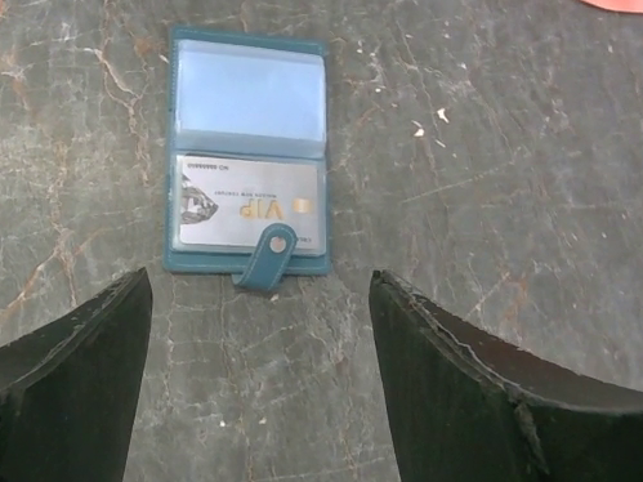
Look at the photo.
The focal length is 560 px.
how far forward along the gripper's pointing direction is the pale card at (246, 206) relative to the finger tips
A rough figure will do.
~5 inches

